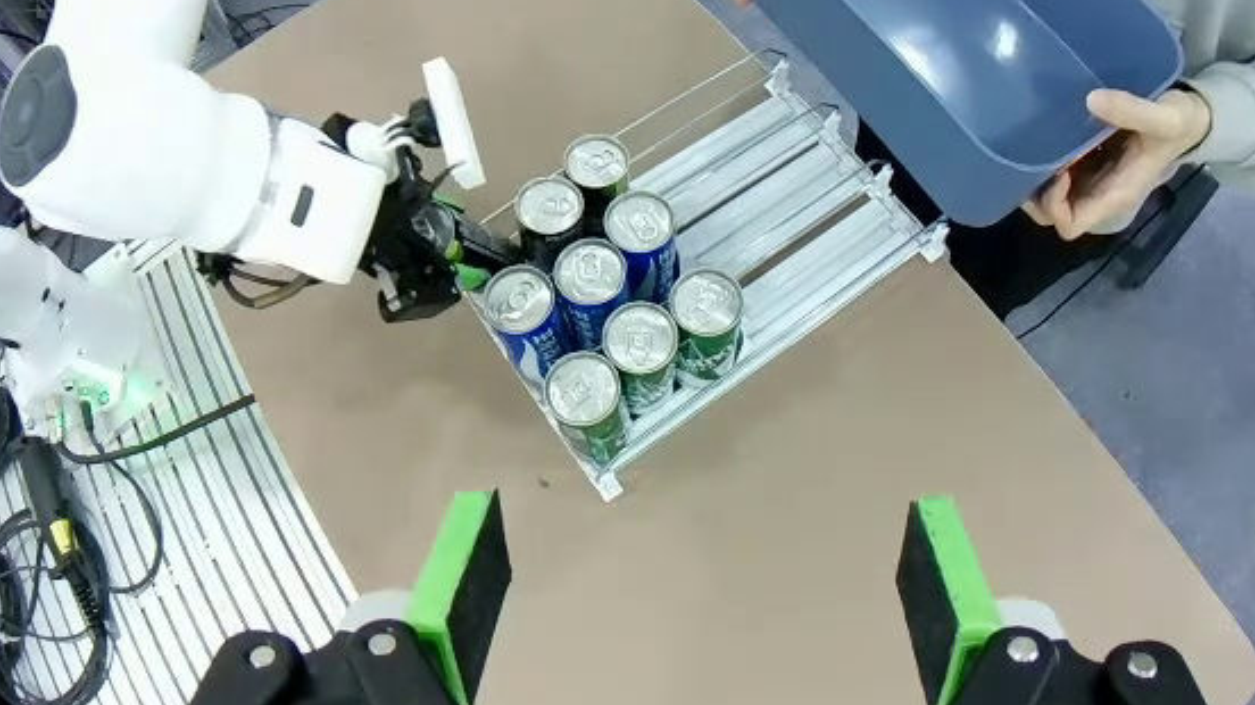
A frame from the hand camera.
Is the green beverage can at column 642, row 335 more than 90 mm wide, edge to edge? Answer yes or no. no
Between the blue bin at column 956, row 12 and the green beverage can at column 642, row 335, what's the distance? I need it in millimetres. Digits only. 340
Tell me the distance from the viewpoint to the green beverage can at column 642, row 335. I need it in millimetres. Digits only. 555
